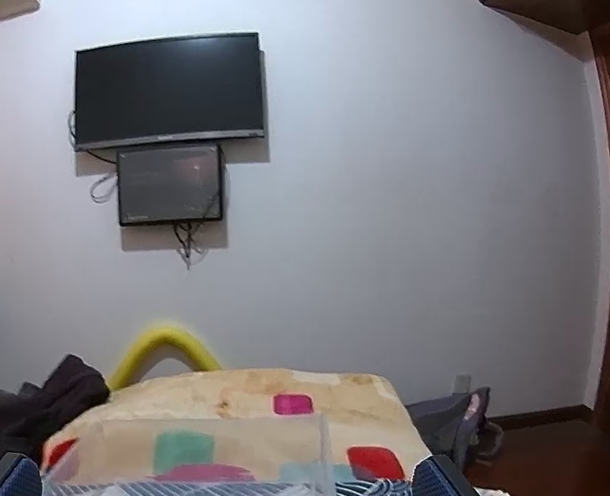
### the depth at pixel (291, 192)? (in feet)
Roughly 5.6 feet.

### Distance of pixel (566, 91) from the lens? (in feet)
Roughly 6.1 feet.

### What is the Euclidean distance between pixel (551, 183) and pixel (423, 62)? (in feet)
Roughly 2.6 feet.

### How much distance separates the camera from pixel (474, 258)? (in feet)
Roughly 5.9 feet.

